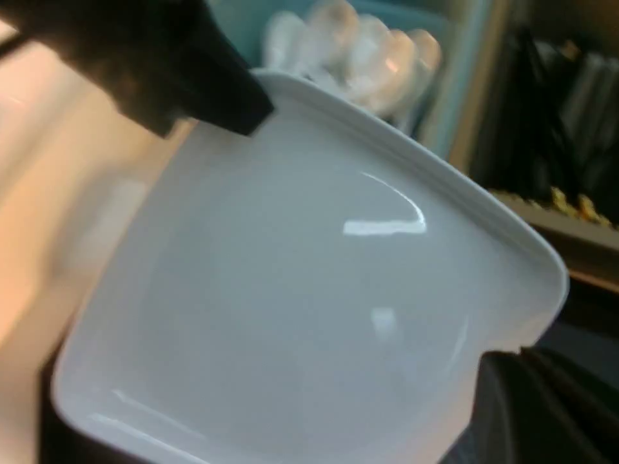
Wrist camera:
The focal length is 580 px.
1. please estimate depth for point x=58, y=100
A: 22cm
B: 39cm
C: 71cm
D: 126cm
B
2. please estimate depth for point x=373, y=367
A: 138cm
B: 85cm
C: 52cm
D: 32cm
D
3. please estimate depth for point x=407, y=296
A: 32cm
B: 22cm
A
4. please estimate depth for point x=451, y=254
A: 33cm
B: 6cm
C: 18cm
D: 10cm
A
